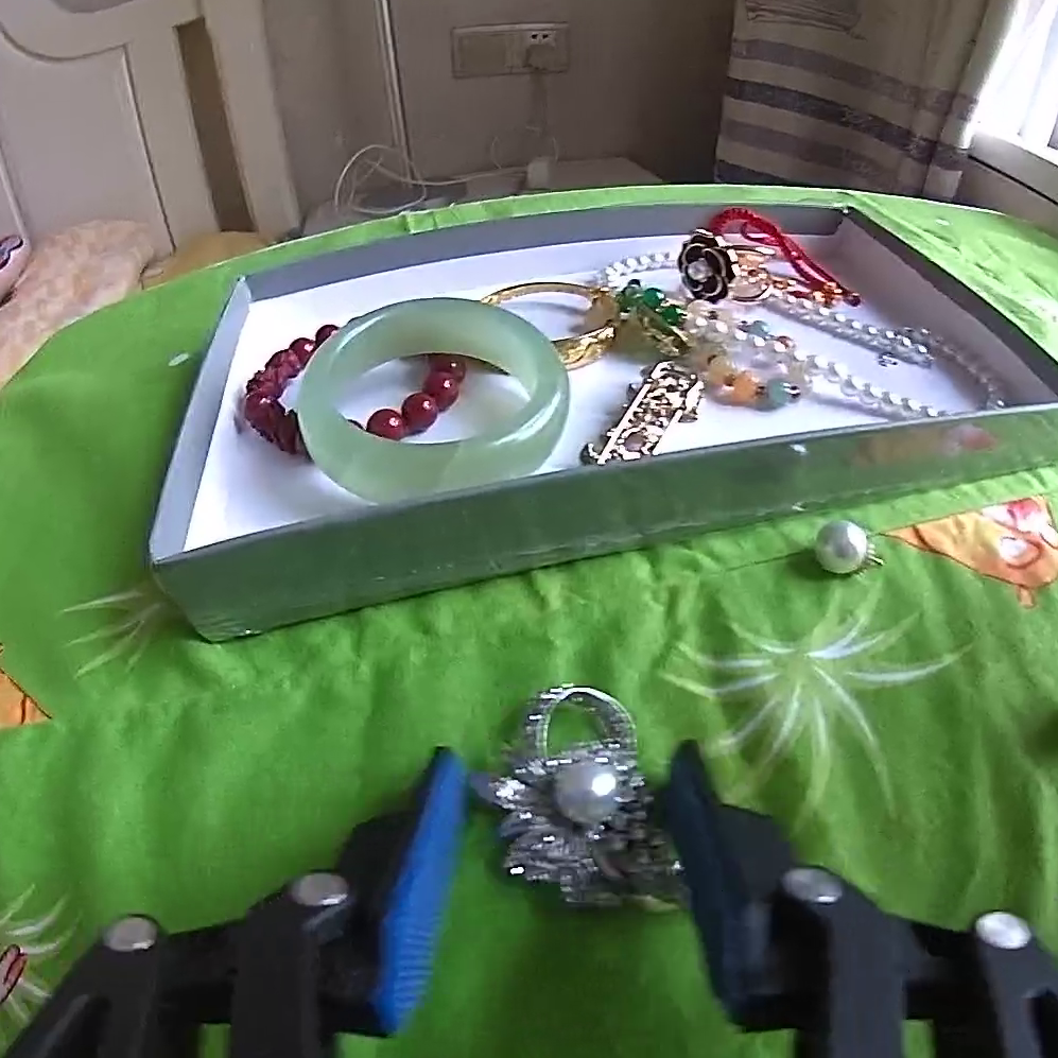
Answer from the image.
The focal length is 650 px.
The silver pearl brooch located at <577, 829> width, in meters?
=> About 0.029m.
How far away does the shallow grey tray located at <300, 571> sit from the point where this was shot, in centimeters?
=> Close to 13.9cm.
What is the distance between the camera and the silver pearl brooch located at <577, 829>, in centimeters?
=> I'd say 11.4cm.
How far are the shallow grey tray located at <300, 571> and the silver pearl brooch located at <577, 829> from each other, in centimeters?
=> It's about 8.2cm.
